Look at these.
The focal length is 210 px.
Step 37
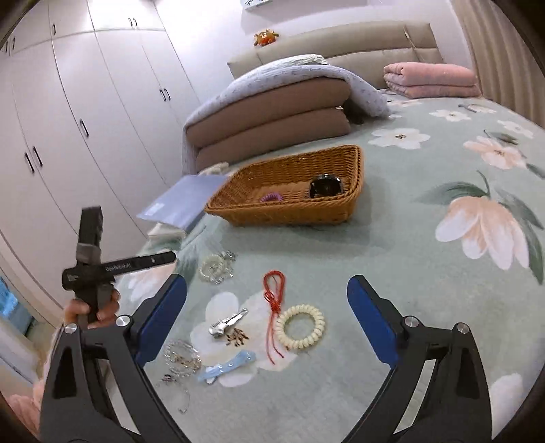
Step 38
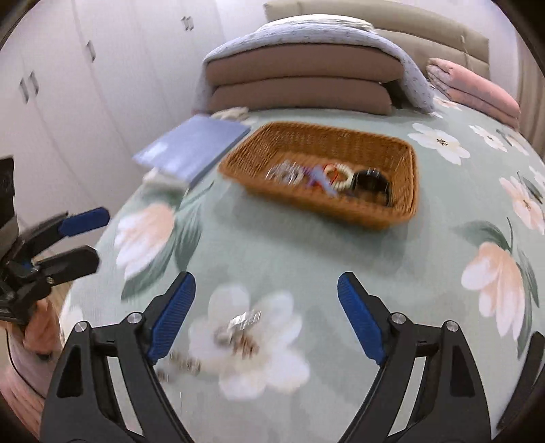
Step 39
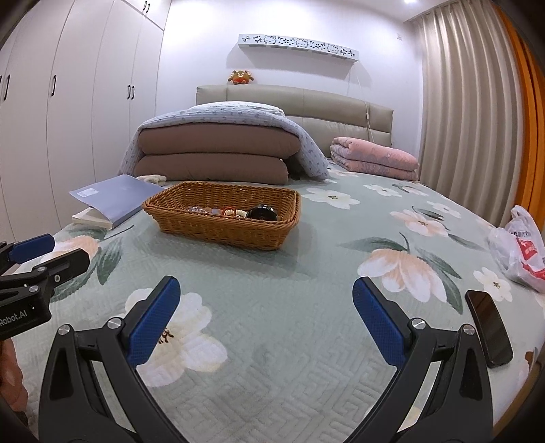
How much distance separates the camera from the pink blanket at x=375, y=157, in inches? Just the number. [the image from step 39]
48.8
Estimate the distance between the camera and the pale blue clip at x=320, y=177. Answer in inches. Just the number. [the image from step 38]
11.6
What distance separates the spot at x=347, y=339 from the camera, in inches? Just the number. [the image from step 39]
7.5
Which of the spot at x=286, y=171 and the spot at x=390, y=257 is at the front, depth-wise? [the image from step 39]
spot at x=390, y=257
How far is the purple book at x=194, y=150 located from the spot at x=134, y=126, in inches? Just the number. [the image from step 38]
35.9
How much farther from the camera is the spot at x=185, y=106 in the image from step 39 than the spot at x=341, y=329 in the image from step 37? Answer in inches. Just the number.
63.8
